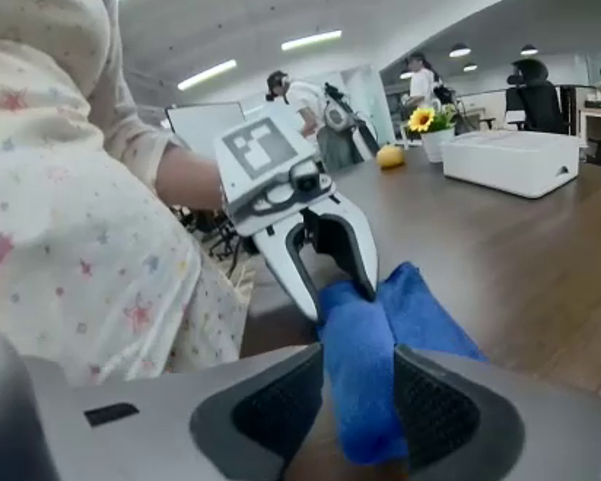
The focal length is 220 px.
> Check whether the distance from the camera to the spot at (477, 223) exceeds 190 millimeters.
Yes.
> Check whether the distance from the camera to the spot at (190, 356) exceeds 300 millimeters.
No.
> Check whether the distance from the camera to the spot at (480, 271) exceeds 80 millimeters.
Yes.
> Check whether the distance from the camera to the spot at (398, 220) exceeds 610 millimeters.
No.
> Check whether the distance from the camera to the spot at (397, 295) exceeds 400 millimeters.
No.
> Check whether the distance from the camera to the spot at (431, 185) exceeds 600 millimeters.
No.
